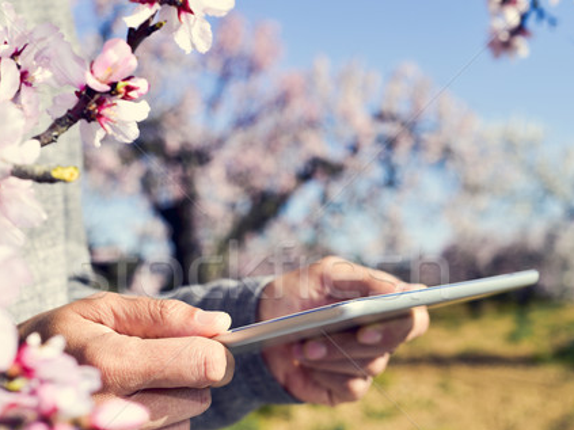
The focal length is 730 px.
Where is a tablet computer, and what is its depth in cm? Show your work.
Location: (367, 311)
Opposite edges: (215, 338), (538, 273)
Apparent size = sqrt((538 - 215)^2 + (338 - 273)^2) = 329 px
Physical size: about 18.7 cm
Distance from the camera = focal length * physical size / apparent size = 730 * 18.7 / 329 = 41.5 cm
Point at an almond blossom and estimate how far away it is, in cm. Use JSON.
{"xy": [38, 418], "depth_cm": 24.9}
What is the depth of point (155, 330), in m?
0.387
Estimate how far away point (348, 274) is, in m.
0.581
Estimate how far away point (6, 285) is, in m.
0.229
